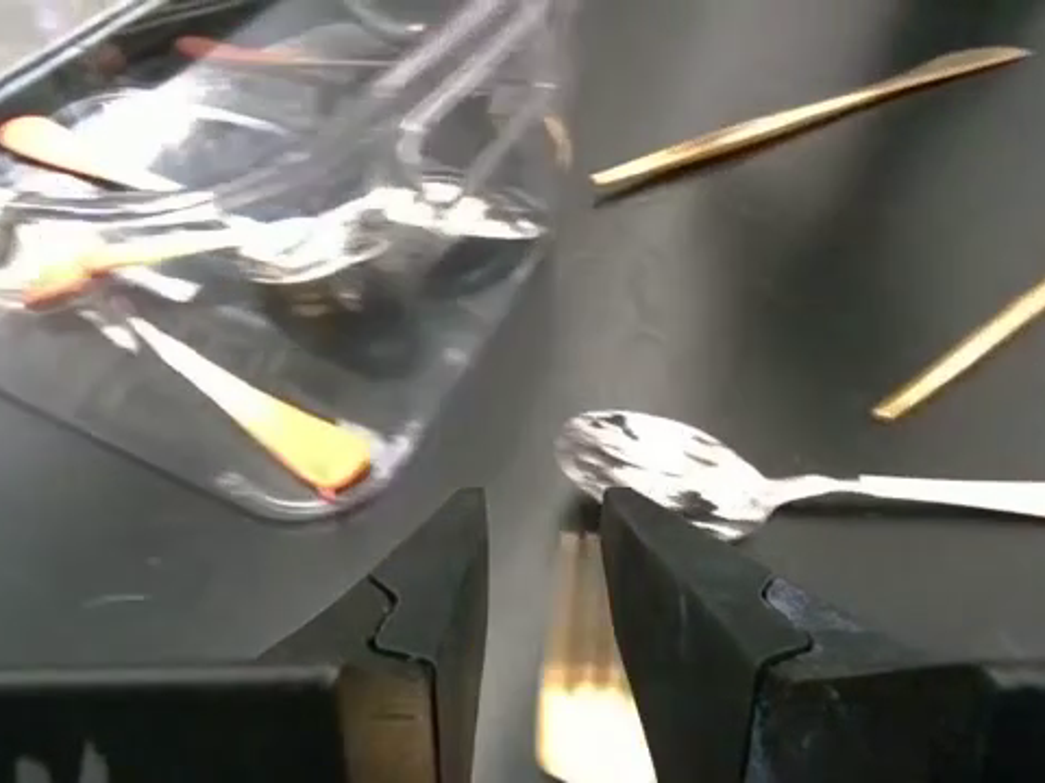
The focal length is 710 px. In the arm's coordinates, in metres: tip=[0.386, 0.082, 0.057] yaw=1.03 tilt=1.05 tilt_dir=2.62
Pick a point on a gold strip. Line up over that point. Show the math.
Gold strip: at (573, 662)
Spot straight below the gripper: (536, 654)
Gap right in the image ≈ 0.008 m
Gap up in the image ≈ -0.001 m
Image right, in the arm's axes = (cos(yaw), sin(yaw)) = (cos(1.03), sin(1.03)) = (0.515, 0.857)
Image up, in the arm's axes = (-sin(yaw), cos(yaw)) = (-0.857, 0.515)
Move = gap right × image right + gap up × image up = 0.008 × (0.515, 0.857) + (-0.001) × (-0.857, 0.515) = (0.005, 0.006) m
Goal = tip + move = (0.386, 0.082) + (0.005, 0.006) = (0.391, 0.088) m
Distance to move = √(0.005² + 0.006²) = 0.008 m
Lined up before the move (within 0.02 m)? 0.008 < 0.02, so yes
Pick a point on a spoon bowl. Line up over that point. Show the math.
Spoon bowl: at (649, 462)
Spot straight below the gripper: (536, 654)
Gap right in the image ≈ 0.027 m
Gap up in the image ≈ 0.038 m
Image right, in the arm's axes = (cos(yaw), sin(yaw)) = (cos(1.03), sin(1.03)) = (0.515, 0.857)
Image up, in the arm's axes = (-sin(yaw), cos(yaw)) = (-0.857, 0.515)
Move = gap right × image right + gap up × image up = 0.027 × (0.515, 0.857) + 0.038 × (-0.857, 0.515) = (-0.019, 0.043) m
Goal = tip + move = (0.386, 0.082) + (-0.019, 0.043) = (0.367, 0.125) m
Distance to move = √((-0.019)² + 0.043²) = 0.047 m
Lined up before the move (within 0.02 m)? 0.047 ≥ 0.02, so no
